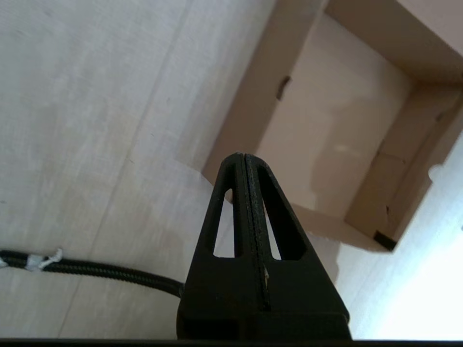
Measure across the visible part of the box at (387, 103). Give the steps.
True size ≈ 35.6 cm
Opposite edges: (257, 46), (458, 135)
Size in pixels = √((458 - 257)² + (135 - 46)²) = 220 px
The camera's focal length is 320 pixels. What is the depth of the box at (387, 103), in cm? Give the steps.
Depth = focal length · true size / size in pixels = 320 · 35.6 / 220 = 51.8 cm
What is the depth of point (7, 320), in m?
0.477
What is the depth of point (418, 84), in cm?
59.0
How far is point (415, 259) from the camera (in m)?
0.794
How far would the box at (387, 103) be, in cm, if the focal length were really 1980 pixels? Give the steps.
Depth = focal length · true size / size in pixels = 1980 · 35.6 / 220 = 320.4 cm
